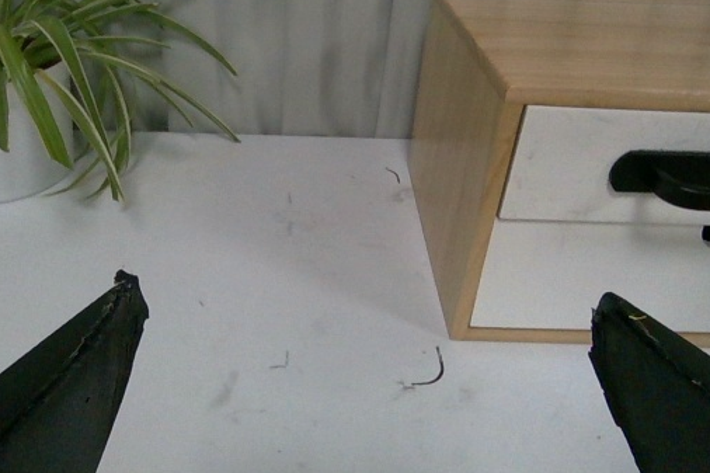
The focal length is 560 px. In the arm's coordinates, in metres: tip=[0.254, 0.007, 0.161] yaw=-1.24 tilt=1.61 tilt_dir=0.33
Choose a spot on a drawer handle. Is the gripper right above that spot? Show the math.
Drawer handle: at (688, 180)
Where the gripper would land: below the picture
Error right in the picture ~ 0.218 m
Error up in the picture ~ 0.207 m
Picture right, in the arm's axes = (cos(yaw), sin(yaw)) = (cos(-1.24), sin(-1.24)) = (0.325, -0.946)
Picture up, in the arm's axes = (-sin(yaw), cos(yaw)) = (0.946, 0.325)
Move = error right * picture right + error up * picture up = 0.218 * (0.325, -0.946) + 0.207 * (0.946, 0.325) = (0.267, -0.139) m
New position = tip + move = (0.254, 0.007) + (0.267, -0.139) = (0.521, -0.132) m
Distance to move = sqrt(0.267**2 + (-0.139)**2) = 0.301 m
Lined up (within 0.02 m)? 0.301 >= 0.02, so no
